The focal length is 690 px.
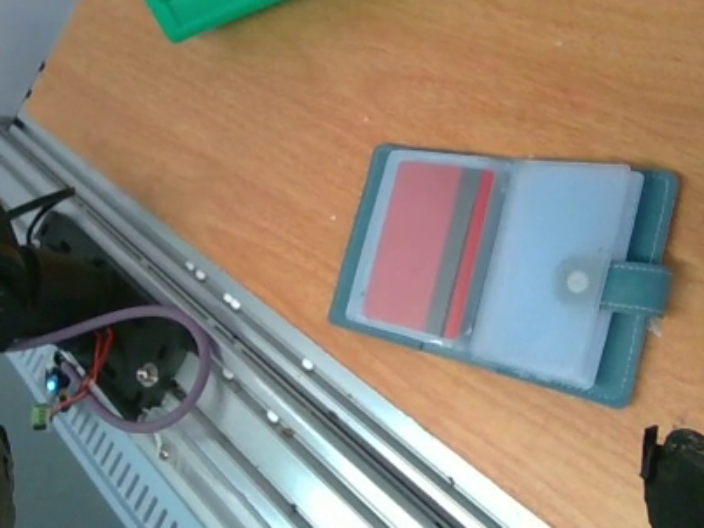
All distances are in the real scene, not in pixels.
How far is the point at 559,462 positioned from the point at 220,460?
19.6 cm

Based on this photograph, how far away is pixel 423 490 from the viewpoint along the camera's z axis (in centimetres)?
34.1

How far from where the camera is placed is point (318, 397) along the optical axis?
15.12 inches

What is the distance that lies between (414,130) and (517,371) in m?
0.15

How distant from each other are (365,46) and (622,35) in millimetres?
149

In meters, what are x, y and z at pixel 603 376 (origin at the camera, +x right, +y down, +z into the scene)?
(0.104, 0.046, 0.291)

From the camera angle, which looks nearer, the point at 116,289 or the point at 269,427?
the point at 269,427

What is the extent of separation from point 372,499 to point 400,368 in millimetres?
66

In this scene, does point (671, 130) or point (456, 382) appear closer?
point (671, 130)

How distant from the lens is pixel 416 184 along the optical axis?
1.175 ft

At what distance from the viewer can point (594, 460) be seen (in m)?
0.30

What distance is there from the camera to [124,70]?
54.2 centimetres

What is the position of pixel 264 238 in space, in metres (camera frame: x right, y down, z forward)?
(-0.054, -0.016, 0.424)

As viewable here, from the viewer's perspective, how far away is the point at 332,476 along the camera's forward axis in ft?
1.21

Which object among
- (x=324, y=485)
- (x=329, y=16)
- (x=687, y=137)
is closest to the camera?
(x=687, y=137)

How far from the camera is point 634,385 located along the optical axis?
29.5 cm

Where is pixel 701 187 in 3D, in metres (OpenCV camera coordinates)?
(0.149, -0.033, 0.297)

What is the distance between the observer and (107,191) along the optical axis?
52.2cm

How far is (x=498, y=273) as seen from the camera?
0.32m

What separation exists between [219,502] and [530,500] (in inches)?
7.13

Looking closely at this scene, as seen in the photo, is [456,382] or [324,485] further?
[324,485]

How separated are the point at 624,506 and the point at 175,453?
0.844 ft

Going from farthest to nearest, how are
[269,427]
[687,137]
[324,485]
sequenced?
[269,427] > [324,485] > [687,137]
